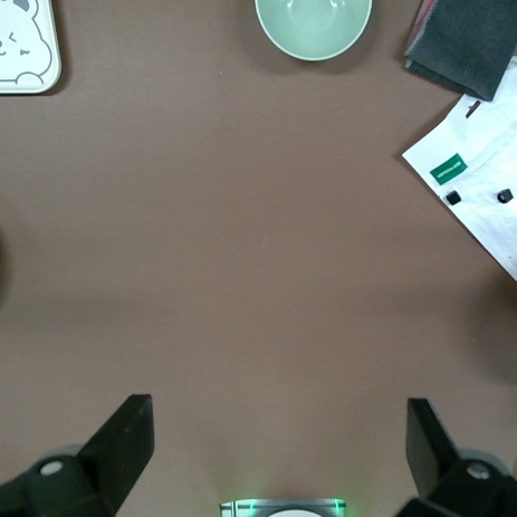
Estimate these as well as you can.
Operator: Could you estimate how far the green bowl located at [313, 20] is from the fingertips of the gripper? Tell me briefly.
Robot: From the fingertips, the distance to the green bowl located at [313, 20] comes to 44.9 centimeters.
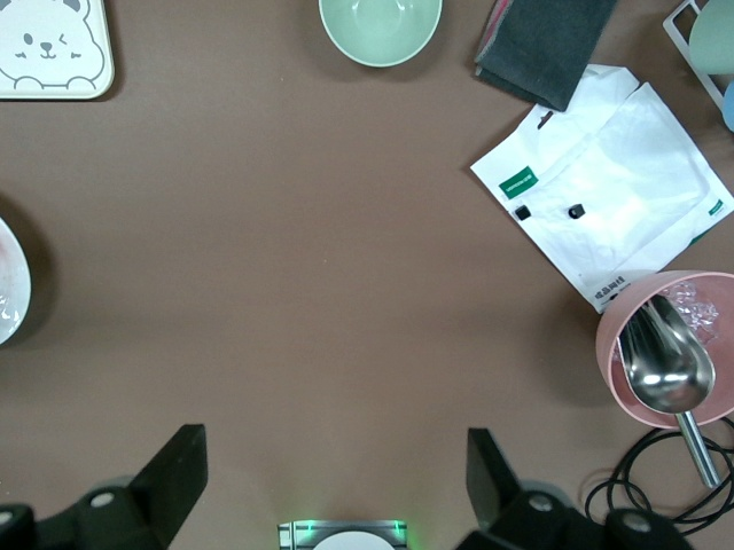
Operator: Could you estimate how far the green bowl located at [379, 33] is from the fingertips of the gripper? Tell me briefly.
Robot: From the fingertips, the distance to the green bowl located at [379, 33] comes to 44.4 centimeters.
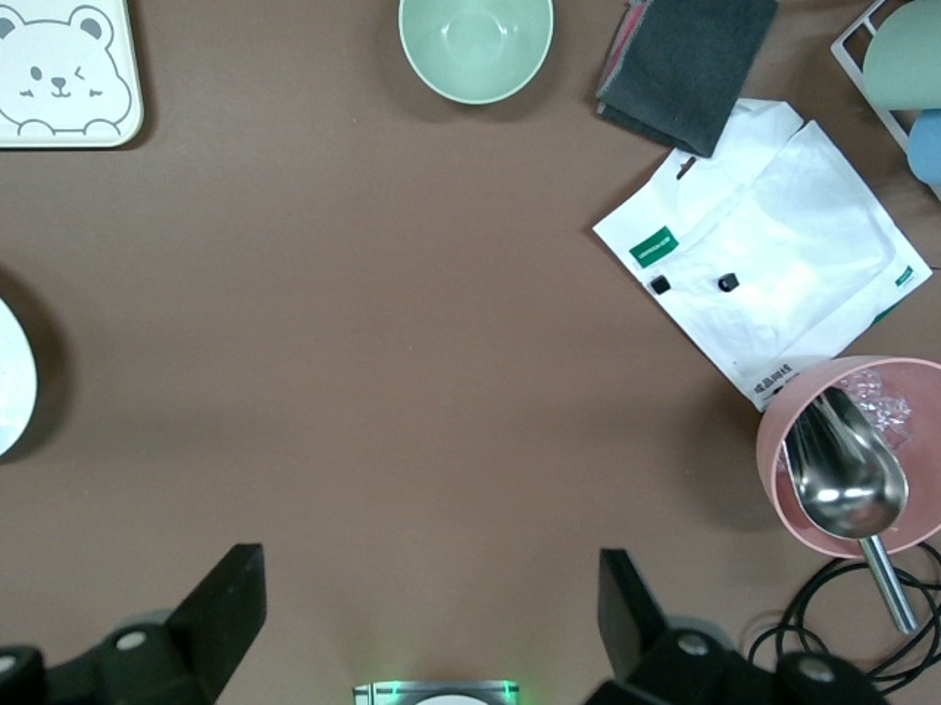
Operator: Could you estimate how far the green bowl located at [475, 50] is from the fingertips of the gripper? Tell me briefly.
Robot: From the fingertips, the distance to the green bowl located at [475, 50] comes to 44.9 centimeters.
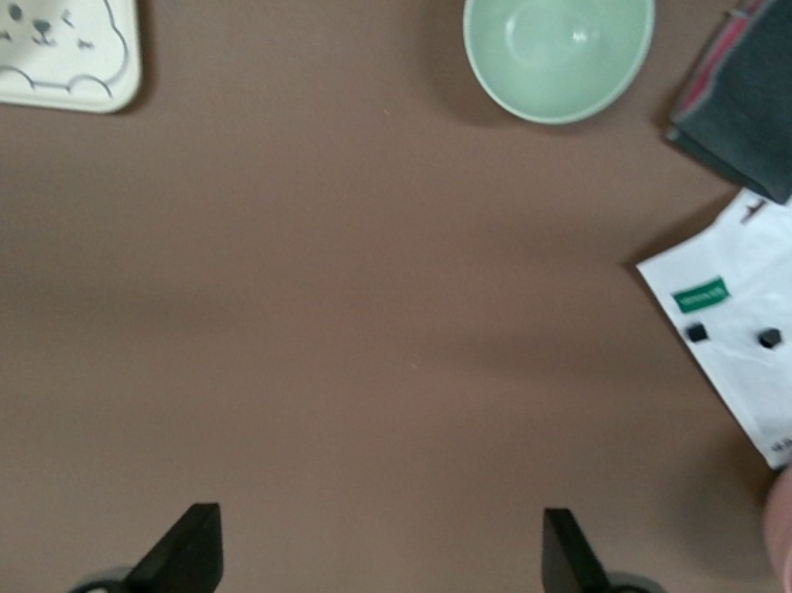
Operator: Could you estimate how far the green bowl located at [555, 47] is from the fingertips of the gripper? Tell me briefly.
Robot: From the fingertips, the distance to the green bowl located at [555, 47] comes to 35.6 centimeters.
